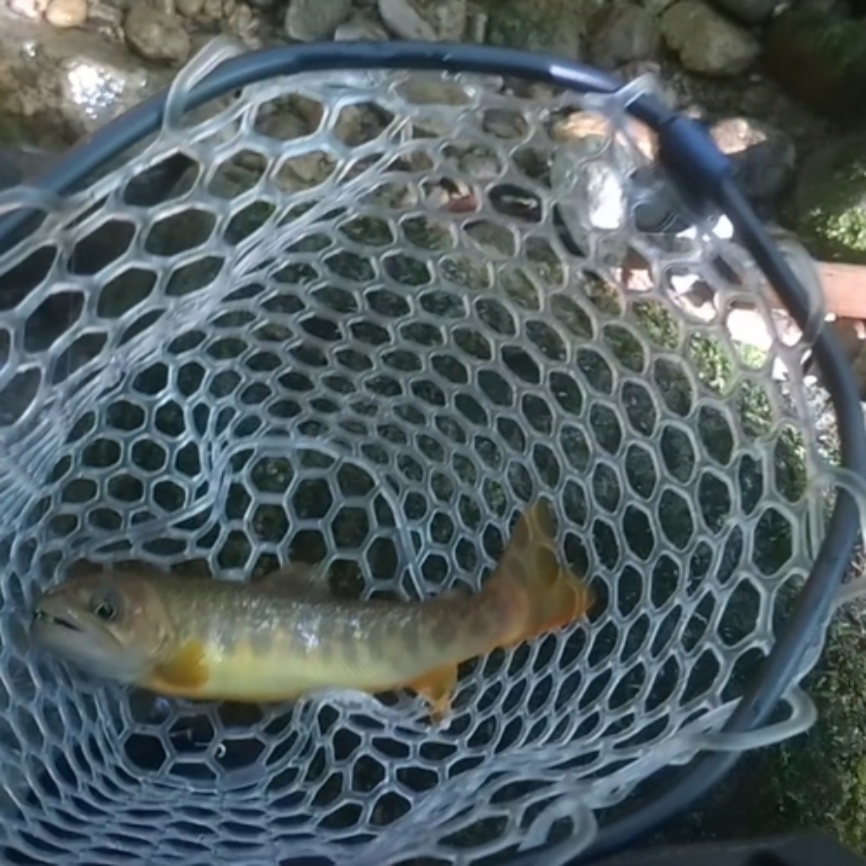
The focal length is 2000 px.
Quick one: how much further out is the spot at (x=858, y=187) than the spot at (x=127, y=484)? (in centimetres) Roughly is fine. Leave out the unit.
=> 19
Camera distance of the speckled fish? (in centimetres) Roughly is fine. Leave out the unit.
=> 81
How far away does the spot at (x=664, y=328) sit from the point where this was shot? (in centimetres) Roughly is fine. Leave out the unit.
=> 78
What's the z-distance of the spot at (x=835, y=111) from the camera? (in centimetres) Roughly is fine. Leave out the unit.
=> 110
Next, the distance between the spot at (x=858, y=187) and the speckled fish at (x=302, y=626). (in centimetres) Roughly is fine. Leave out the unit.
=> 41
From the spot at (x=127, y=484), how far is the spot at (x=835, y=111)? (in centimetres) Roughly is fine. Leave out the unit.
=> 48
